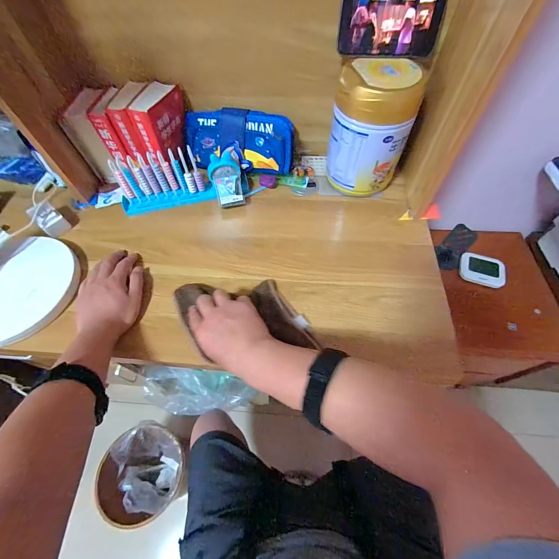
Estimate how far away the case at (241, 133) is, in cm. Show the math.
Opposite edges: (185, 135), (294, 144)
Physical size ~ 22.2 cm
Apparent size = sqrt((294 - 185)**2 + (144 - 135)**2) = 109 px
Focal length ~ 280 px
Depth = focal length * physical size / apparent size = 280 * 22.2 / 109 = 57.0 cm
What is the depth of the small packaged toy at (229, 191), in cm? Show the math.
Opposite edges: (225, 176), (232, 207)
Physical size ~ 5.9 cm
Apparent size = sqrt((232 - 225)**2 + (207 - 176)**2) = 32 px
Depth = focal length * physical size / apparent size = 280 * 5.9 / 32 = 51.6 cm
